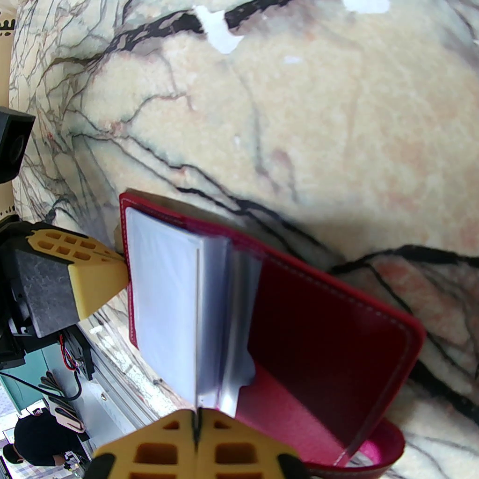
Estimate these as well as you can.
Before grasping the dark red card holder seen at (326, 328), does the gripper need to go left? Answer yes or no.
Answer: no
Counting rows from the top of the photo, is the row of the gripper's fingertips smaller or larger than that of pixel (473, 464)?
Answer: smaller
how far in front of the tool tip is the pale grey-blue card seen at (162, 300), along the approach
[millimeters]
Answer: 62 mm
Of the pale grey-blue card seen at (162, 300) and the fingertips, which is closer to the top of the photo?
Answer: the pale grey-blue card seen at (162, 300)
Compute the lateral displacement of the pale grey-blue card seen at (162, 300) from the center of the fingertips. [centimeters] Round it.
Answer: left by 2 cm
